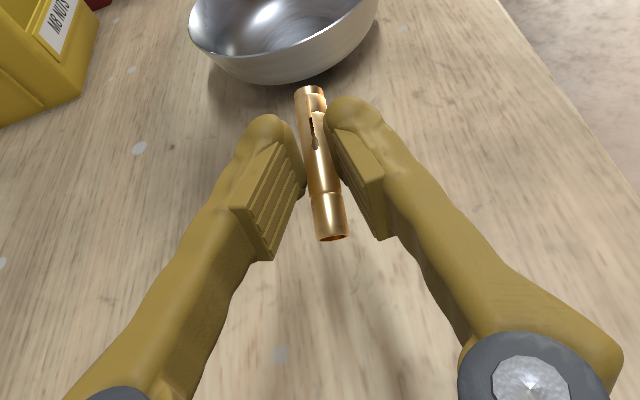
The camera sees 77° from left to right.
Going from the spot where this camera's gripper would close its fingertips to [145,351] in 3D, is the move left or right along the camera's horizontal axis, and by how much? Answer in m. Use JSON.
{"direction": "left", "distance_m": 0.031}

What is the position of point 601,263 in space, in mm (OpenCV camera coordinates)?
(128, 29, 184)

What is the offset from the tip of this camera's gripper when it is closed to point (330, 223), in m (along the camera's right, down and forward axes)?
(0.005, 0.026, -0.008)

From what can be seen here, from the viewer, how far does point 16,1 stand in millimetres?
454

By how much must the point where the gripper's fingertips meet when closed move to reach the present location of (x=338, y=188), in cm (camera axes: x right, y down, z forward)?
(0.8, 1.5, -0.2)

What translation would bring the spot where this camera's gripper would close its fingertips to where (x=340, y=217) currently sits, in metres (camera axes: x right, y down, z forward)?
(0.008, 0.024, -0.006)

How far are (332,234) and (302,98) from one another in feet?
0.159

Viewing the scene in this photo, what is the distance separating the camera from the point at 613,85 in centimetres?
116.5

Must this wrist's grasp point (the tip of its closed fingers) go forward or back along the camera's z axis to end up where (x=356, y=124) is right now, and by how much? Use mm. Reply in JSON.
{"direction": "back", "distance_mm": 21}

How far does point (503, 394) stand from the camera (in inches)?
2.06

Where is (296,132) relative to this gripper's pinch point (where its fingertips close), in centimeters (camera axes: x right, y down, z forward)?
(-1.5, -2.9, 15.3)

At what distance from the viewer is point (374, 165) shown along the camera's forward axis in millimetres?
99

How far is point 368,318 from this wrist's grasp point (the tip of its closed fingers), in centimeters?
10.6

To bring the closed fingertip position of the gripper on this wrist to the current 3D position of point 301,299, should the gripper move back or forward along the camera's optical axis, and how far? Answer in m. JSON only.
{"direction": "forward", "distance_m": 0.083}

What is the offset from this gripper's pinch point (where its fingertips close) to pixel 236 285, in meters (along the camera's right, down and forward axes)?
(-0.020, 0.041, -0.031)

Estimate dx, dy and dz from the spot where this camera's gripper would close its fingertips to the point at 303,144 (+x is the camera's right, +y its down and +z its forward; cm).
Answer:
(-0.4, 0.0, 0.3)

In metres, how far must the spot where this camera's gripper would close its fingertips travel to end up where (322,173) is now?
0.011

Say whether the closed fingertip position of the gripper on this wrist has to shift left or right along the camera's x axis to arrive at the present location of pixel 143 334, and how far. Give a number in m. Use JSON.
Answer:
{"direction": "left", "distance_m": 0.033}
